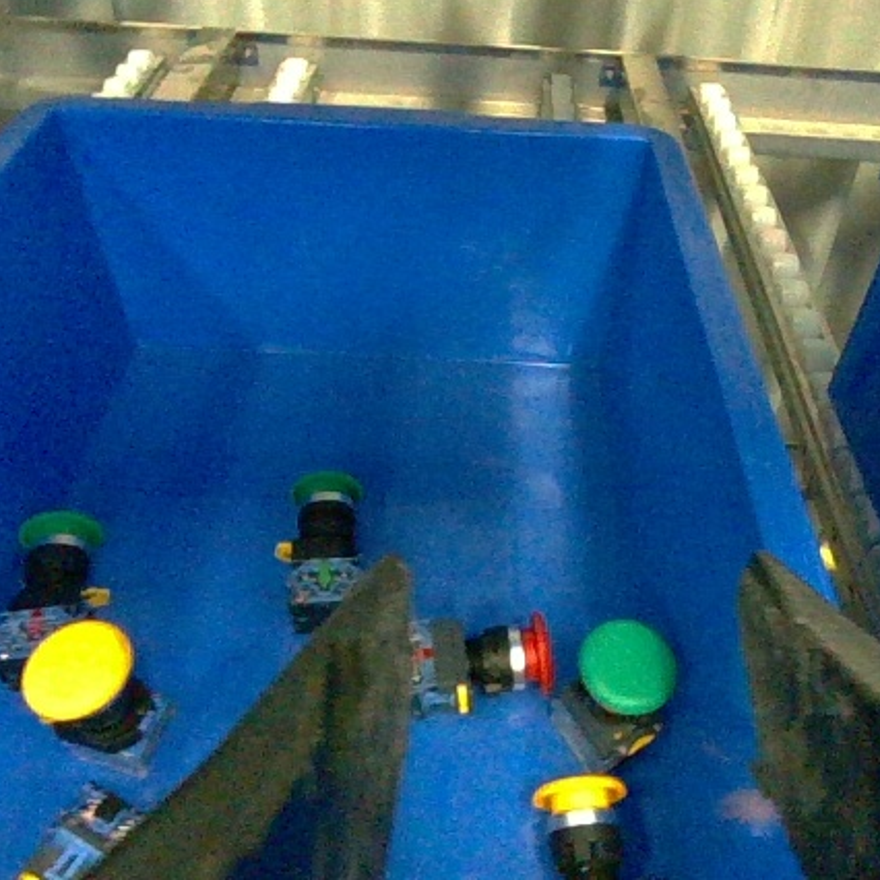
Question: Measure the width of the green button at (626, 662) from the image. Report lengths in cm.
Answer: approximately 3.9 centimeters

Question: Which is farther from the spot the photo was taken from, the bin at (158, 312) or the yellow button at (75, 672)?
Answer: the bin

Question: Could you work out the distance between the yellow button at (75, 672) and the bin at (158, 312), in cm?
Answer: approximately 28.2 centimeters

